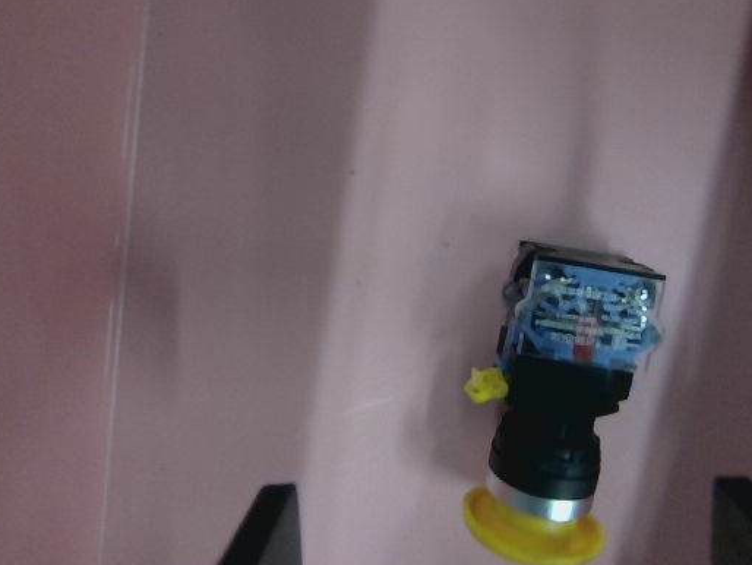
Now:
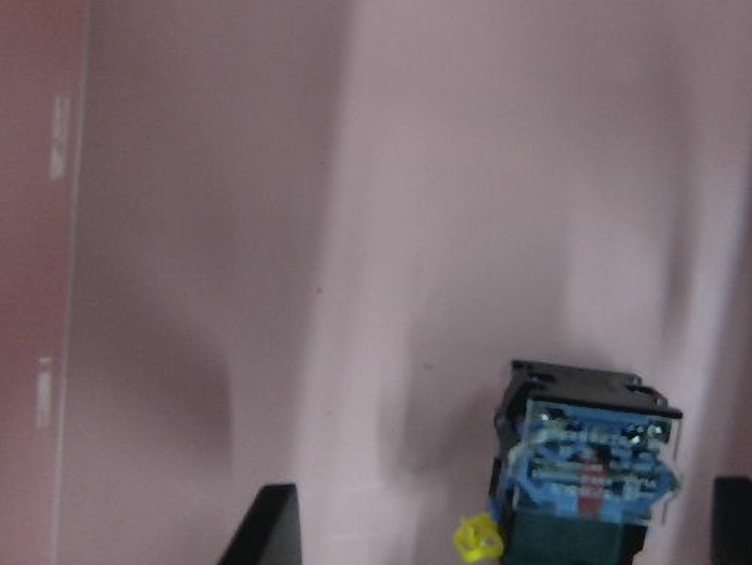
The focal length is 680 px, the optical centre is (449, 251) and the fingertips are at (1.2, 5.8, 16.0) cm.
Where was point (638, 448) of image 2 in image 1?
[627, 305]
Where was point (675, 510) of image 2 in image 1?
[656, 361]
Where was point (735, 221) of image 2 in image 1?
[721, 125]
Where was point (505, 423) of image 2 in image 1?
[512, 290]
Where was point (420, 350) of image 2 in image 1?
[440, 230]
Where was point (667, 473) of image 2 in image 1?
[651, 328]
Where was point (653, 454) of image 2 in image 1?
[639, 311]
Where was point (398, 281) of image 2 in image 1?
[423, 168]
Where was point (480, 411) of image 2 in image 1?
[491, 285]
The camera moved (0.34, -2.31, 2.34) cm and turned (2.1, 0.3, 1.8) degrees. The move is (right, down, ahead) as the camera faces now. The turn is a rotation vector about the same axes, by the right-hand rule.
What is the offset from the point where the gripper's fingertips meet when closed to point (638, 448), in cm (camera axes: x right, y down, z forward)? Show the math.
Match in image 1: (627, 305)
Lens distortion: small
With the camera's turn undone = (627, 305) rotated by (-2.1, -0.3, -1.8) degrees = (626, 324)
Parallax in y = 324 - 448 = -124 px
Pixels from centre = 324 - 251 = 73 px
Depth = (focal length * move down - pixels from centre * move ahead) / parallax = (680 * (-2.31) - 73 * 2.34) / (-124) = (-1570.8 - 170.82) / (-124) = -1741.62 / (-124) = 14.0 cm
Right of the camera = (x - centre x) * depth / focal length = (638 - 449) * 14.0 / 680 = 3.9 cm
Down from the camera = (y - centre y) * depth / focal length = (448 - 251) * 14.0 / 680 = 4.1 cm
Offset = (right, down, depth) - fingertips = (3.9, 4.1, 14.0) - (1.2, 5.8, 16.0) = (2.7, -1.7, -2.0) cm
Would the fingertips close on that exact spot? no
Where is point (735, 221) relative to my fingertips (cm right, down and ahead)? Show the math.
Match in image 1: (721, 125)
Lens distortion: small
With the camera's turn undone = (721, 125) rotated by (-2.1, -0.3, -1.8) degrees = (712, 143)
Parallax in y = 143 - 221 = -78 px
Pixels from centre = 143 - 251 = -108 px
Depth = (focal length * move down - pixels from centre * move ahead) / parallax = (680 * (-2.31) - (-108) * 2.34) / (-78) = (-1570.8 - (-252.72)) / (-78) = -1318.08 / (-78) = 16.9 cm
Right of the camera = (x - centre x) * depth / focal length = (735 - 449) * 16.9 / 680 = 7.1 cm
Down from the camera = (y - centre y) * depth / focal length = (221 - 251) * 16.9 / 680 = -0.7 cm
Offset = (right, down, depth) - fingertips = (7.1, -0.7, 16.9) - (1.2, 5.8, 16.0) = (5.9, -6.5, 0.9) cm
Would the fingertips close on that exact spot? no
